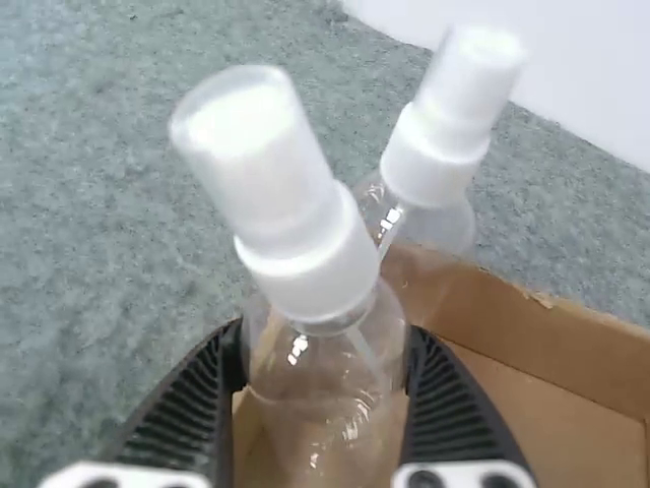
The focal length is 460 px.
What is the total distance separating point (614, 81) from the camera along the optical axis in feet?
0.98

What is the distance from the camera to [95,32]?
343mm

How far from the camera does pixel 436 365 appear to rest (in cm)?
11.2

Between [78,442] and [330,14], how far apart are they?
0.35 meters

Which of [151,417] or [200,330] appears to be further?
[200,330]

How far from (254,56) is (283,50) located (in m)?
0.03

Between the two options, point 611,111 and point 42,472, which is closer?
point 42,472

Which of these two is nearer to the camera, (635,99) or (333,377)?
(333,377)

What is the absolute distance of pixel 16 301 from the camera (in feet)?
0.72

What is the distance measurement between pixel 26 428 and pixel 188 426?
14.4 cm

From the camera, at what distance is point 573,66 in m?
0.31

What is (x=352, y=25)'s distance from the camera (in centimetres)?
38.6

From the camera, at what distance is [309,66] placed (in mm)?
351

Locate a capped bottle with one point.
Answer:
(296, 264)

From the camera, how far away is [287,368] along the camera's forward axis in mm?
107

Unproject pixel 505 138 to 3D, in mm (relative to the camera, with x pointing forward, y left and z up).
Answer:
(335, -133, 75)

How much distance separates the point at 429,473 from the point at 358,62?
0.33 meters

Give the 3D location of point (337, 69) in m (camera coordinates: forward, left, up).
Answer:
(0.352, -0.012, 0.132)
